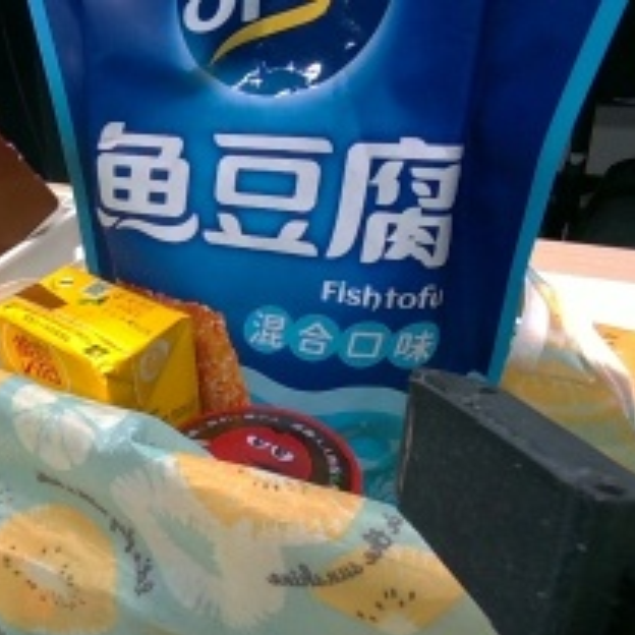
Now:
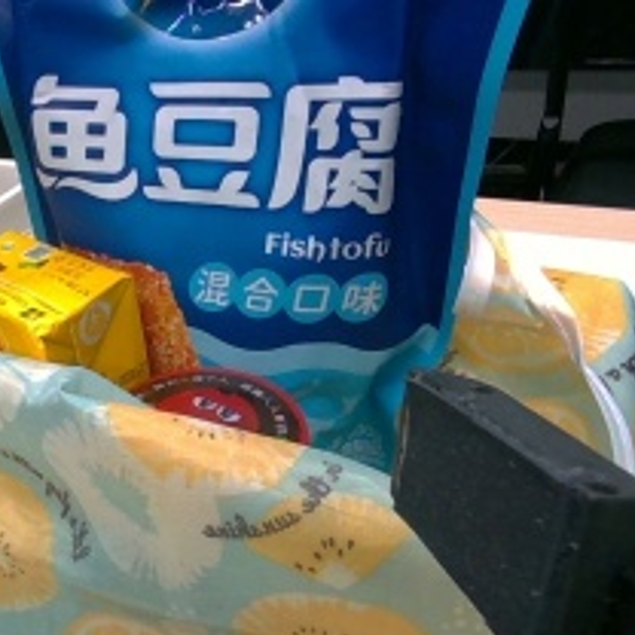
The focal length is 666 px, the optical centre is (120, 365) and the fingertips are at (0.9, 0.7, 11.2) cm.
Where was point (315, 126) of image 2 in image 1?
[375, 182]
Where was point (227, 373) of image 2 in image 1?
[279, 413]
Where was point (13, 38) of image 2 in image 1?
[83, 86]
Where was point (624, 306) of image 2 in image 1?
out of view
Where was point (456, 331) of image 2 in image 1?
[503, 379]
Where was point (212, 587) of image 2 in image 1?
[273, 631]
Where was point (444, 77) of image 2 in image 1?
[504, 143]
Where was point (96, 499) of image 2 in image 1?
[161, 539]
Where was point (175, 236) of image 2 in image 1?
[233, 279]
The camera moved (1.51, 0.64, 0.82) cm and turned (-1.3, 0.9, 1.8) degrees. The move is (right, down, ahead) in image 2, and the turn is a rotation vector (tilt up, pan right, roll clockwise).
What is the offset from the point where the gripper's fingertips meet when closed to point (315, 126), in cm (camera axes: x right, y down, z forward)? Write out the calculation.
Match in image 1: (375, 182)
Lens distortion: small
Without the rotation = (375, 182) rotated by (1.3, -0.9, -1.8) degrees = (359, 159)
Shift in x = 359 − 315 = 44 px
Pixels from centre = 359 − 120 = 239 px
Depth = (focal length × move right − pixels from centre × move ahead) / shift = (666 × 1.51 − 239 × 0.82) / 44 = (1005.66 − 195.98) / 44 = 809.68 / 44 = 18.4 cm
Right of the camera = (x − centre x) × depth / focal length = (315 − 120) × 18.4 / 666 = 5.4 cm
Down from the camera = (y − centre y) × depth / focal length = (126 − 365) × 18.4 / 666 = -6.6 cm
Offset = (right, down, depth) − fingertips = (5.4, -6.6, 18.4) − (0.9, 0.7, 11.2) = (4.5, -7.3, 7.2) cm
Would the fingertips close on that exact spot? no
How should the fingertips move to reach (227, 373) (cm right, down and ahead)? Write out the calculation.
Match in image 1: (279, 413)
Lens distortion: small
Without the rotation = (279, 413) rotated by (1.3, -0.9, -1.8) degrees = (269, 393)
Shift in x = 269 − 227 = 42 px
Pixels from centre = 269 − 120 = 149 px
Depth = (focal length × move right − pixels from centre × move ahead) / shift = (666 × 1.51 − 149 × 0.82) / 42 = (1005.66 − 122.18) / 42 = 883.48 / 42 = 21.0 cm
Right of the camera = (x − centre x) × depth / focal length = (227 − 120) × 21.0 / 666 = 3.4 cm
Down from the camera = (y − centre y) × depth / focal length = (373 − 365) × 21.0 / 666 = 0.3 cm
Offset = (right, down, depth) − fingertips = (3.4, 0.3, 21.0) − (0.9, 0.7, 11.2) = (2.5, -0.4, 9.8) cm
Would the fingertips close on that exact spot? no
